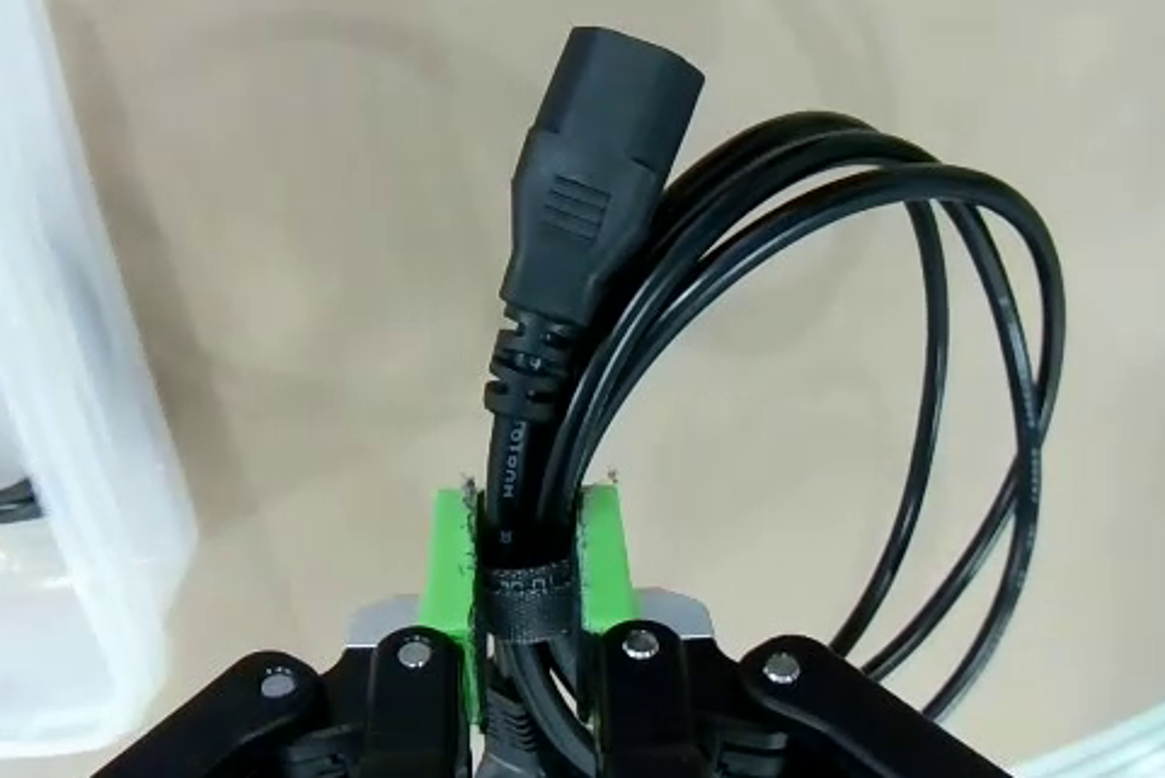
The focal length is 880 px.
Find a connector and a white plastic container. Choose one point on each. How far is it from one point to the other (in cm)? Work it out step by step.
Connector: pixel (609, 132), depth ≈ 13.1 cm
White plastic container: pixel (47, 372), depth ≈ 22.5 cm
Gap across the image ≈ 15.8 cm
Depth gap = 22.5 − 13.1 = 9.4 cm
Distance = √(gap across the image² + depth gap²) = √(15.8² + 9.4²) = 18.4 cm
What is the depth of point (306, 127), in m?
0.317
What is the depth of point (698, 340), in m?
0.330
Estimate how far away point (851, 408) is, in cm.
33.4
